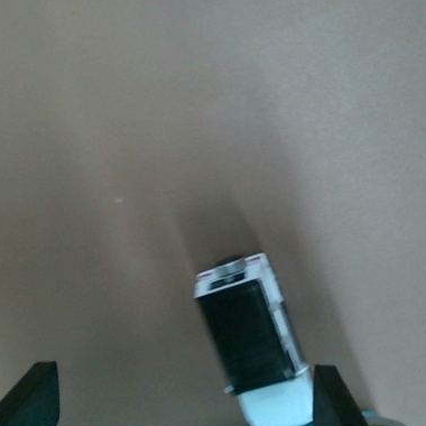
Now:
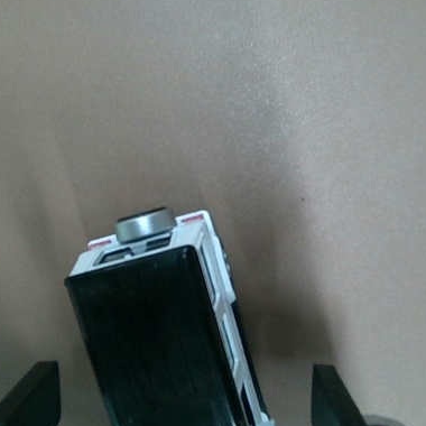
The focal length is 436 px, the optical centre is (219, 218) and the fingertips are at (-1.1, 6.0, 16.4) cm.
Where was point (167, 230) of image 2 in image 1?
[242, 269]
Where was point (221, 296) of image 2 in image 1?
[274, 300]
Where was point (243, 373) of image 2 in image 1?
[290, 337]
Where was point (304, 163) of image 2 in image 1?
[313, 208]
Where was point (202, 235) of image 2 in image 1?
[261, 271]
